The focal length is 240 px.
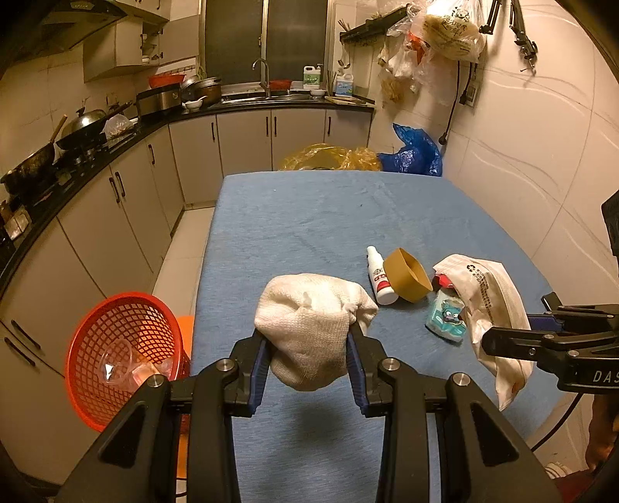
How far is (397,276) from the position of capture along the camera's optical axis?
279mm

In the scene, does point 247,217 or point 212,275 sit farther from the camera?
point 247,217

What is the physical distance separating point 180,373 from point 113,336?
18.4 centimetres

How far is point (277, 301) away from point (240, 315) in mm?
193

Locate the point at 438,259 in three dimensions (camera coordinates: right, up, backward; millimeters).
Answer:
(228, -4, -372)

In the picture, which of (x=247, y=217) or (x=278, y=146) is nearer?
(x=247, y=217)

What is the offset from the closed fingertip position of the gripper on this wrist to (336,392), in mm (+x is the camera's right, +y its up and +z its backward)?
(29, -102, -81)

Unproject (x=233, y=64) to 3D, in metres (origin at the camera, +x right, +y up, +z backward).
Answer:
(-0.632, 1.641, -1.449)

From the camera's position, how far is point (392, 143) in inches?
49.04

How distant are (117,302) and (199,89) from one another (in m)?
1.821

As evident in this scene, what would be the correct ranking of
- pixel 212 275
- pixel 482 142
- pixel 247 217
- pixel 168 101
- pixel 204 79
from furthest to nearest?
1. pixel 204 79
2. pixel 168 101
3. pixel 482 142
4. pixel 247 217
5. pixel 212 275

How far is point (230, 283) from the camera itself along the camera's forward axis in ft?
1.017

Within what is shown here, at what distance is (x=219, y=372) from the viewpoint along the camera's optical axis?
0.237 feet

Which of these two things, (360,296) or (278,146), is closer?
(360,296)

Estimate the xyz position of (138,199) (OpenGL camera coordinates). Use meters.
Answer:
(-0.880, 0.303, -0.985)

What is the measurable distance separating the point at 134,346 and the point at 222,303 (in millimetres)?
204

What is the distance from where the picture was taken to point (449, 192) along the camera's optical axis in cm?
58.9

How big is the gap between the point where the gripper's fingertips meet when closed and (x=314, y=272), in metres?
0.206

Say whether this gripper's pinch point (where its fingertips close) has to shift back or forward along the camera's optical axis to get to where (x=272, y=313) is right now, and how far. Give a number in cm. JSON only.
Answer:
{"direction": "back", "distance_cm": 3.5}

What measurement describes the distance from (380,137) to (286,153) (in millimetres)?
656

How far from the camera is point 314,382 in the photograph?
9.8 centimetres

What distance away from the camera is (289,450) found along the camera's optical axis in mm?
164

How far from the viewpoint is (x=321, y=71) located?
158.5 cm

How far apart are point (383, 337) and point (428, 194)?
1.493 ft

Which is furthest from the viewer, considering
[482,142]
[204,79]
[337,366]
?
[204,79]

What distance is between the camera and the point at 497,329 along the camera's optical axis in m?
0.108

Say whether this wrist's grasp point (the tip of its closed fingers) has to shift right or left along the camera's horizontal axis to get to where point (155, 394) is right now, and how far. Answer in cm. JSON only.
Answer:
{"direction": "left", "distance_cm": 4.9}
